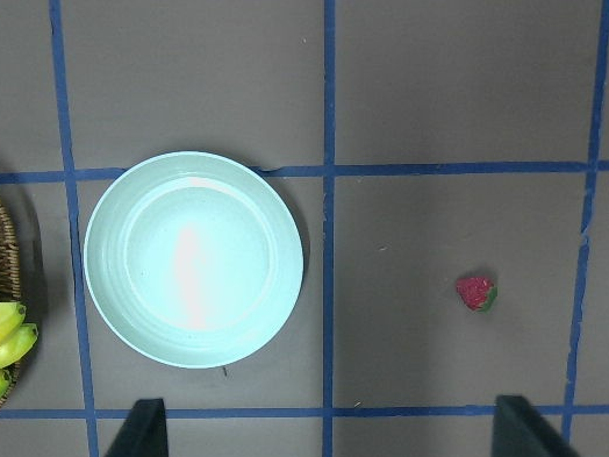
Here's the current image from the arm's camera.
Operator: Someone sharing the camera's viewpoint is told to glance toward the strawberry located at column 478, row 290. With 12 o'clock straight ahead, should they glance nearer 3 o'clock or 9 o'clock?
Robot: 3 o'clock.
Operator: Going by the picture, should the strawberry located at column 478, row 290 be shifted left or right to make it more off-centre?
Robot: Right.
